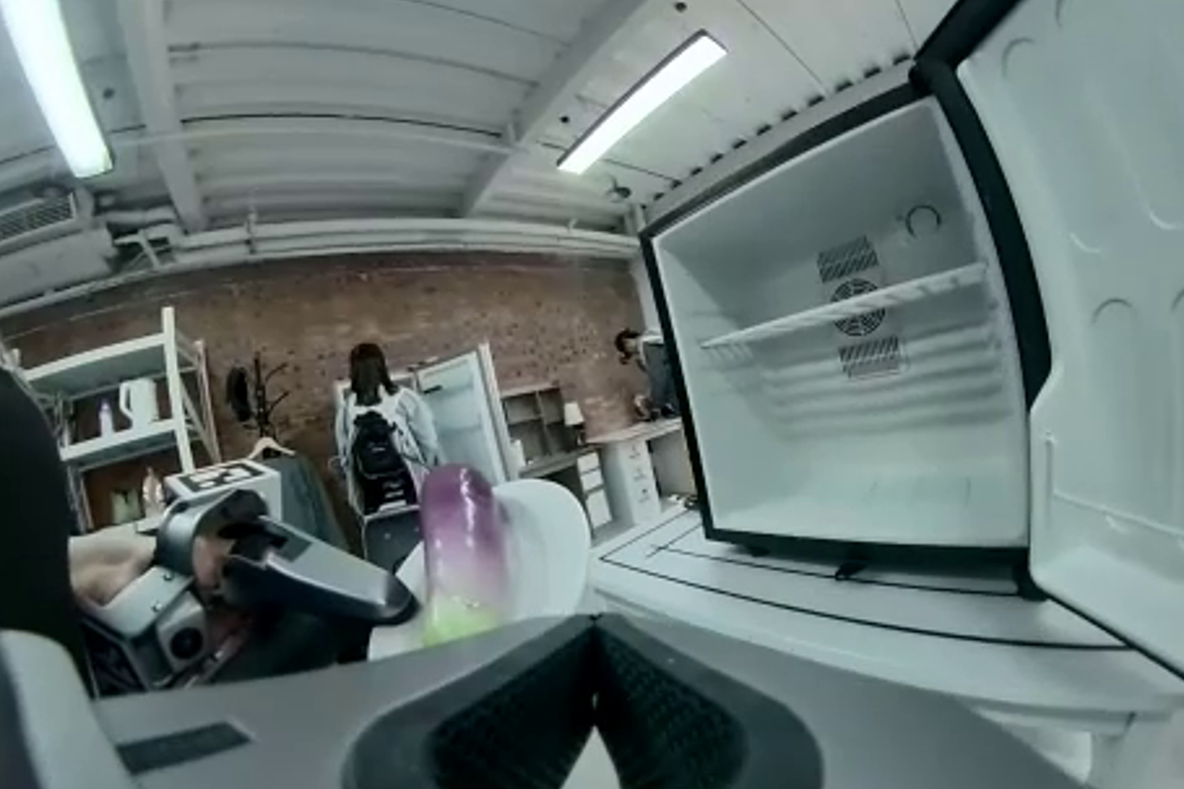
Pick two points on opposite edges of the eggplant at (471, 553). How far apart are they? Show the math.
Real span ≈ 3.7 cm
Endpoints: (425, 555), (506, 553)
Apparent span = sqrt((506 - 425)^2 + (555 - 553)^2) = 81 px
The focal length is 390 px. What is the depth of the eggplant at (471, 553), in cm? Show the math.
Depth = focal length * real span / apparent span = 390 * 3.7 / 81 = 17.8 cm
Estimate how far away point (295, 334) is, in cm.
221.9
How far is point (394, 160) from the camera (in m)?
2.115
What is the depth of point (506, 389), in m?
3.164
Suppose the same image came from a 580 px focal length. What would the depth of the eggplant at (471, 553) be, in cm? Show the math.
Depth = focal length * real span / apparent span = 580 * 3.7 / 81 = 26.5 cm
